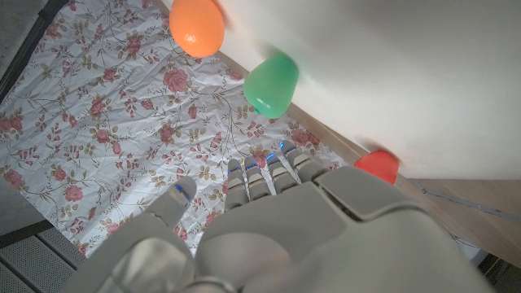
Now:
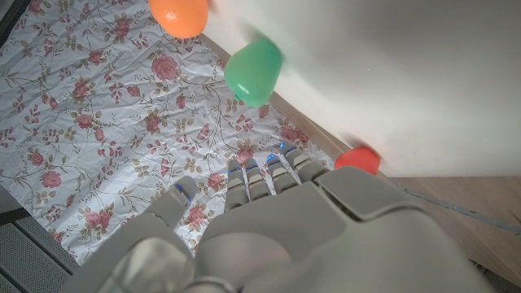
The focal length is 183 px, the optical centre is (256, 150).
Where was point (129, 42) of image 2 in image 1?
[141, 58]
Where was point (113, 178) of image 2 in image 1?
[131, 189]
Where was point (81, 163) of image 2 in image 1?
[101, 176]
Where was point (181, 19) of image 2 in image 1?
[201, 40]
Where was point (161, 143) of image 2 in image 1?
[176, 153]
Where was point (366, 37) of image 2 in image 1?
[390, 56]
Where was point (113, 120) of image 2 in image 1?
[129, 134]
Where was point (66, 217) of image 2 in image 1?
[89, 229]
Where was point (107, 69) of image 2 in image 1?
[122, 85]
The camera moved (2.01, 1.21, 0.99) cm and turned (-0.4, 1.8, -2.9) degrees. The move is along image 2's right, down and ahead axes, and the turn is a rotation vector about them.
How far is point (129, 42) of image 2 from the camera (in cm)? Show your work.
Match in image 1: (141, 58)
Lens distortion: small, but non-square pixels can throw off triangulation
Depth ≈ 60.1 cm
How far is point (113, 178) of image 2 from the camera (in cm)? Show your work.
Match in image 1: (131, 189)
Lens distortion: small
With the camera's turn undone = (131, 189) rotated by (0.4, -1.8, 2.9) degrees = (121, 182)
Disparity in x = 121 − 113 = 8 px, too small to triangulate
Depth ≈ 60.3 cm
